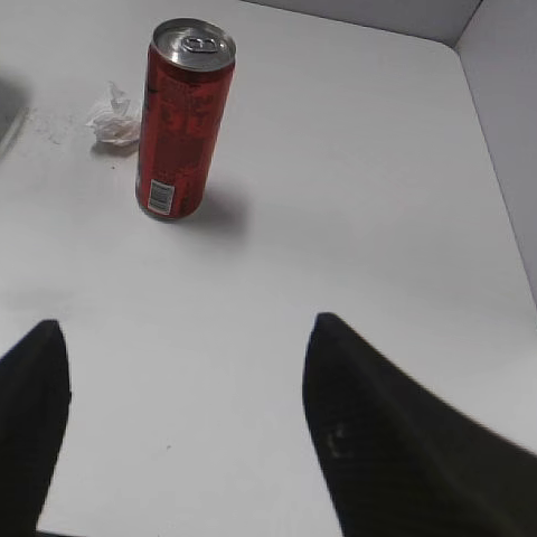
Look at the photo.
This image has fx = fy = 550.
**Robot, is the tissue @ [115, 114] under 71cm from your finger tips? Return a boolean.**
true

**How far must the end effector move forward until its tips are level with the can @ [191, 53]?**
26.0cm

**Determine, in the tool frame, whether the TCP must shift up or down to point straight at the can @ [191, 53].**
up

